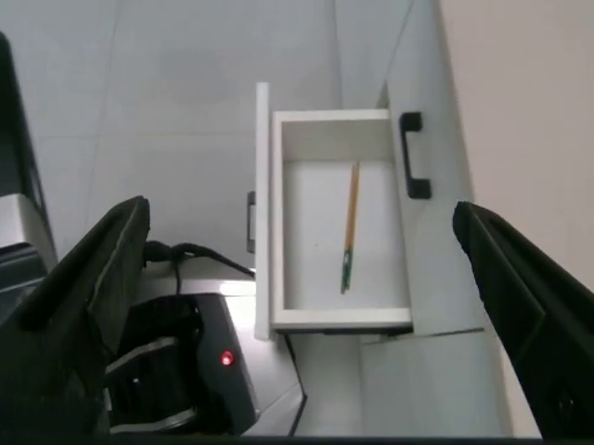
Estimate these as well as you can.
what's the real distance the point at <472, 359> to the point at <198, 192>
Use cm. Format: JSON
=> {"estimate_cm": 90.2}
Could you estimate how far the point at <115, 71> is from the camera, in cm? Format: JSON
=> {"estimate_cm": 126.2}
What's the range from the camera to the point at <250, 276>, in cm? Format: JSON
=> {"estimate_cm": 83.2}
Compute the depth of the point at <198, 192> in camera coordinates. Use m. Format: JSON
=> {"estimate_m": 1.118}
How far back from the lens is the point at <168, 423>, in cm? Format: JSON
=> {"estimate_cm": 77.3}
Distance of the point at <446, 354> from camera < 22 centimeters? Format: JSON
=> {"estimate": false}
